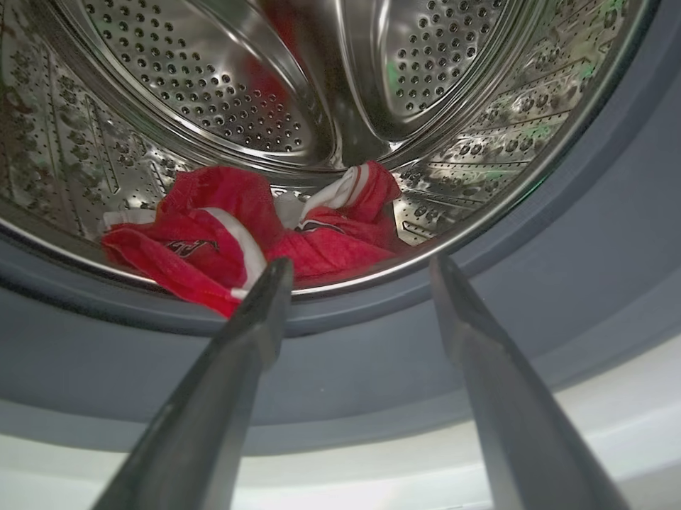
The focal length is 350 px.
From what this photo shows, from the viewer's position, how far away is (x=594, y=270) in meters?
0.115

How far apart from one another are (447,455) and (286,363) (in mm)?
100

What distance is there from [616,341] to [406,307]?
0.093 metres

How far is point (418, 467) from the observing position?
0.646 feet

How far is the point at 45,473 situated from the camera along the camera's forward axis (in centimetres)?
19.9

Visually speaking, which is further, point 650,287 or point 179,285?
point 179,285

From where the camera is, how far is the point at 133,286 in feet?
0.635

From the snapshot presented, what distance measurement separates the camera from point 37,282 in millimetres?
170

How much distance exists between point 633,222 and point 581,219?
21 mm

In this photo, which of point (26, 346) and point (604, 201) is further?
point (26, 346)

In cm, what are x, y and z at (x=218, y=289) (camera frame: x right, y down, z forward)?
(-6.4, 1.8, 18.9)

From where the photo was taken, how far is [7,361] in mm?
148

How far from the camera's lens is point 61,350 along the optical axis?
162 millimetres

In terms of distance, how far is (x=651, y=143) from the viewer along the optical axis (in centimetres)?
10.4

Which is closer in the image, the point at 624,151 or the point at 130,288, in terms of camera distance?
the point at 624,151

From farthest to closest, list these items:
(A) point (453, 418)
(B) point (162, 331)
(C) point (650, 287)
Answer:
1. (B) point (162, 331)
2. (A) point (453, 418)
3. (C) point (650, 287)

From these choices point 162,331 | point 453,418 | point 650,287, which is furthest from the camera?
point 162,331

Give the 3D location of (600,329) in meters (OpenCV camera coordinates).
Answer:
(0.085, 0.025, 0.105)

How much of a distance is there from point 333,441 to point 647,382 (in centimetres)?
12.9

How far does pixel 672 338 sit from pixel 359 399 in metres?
0.114

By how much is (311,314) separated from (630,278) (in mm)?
149

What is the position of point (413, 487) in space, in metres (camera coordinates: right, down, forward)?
(0.043, 0.137, 0.200)

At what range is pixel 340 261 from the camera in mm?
226
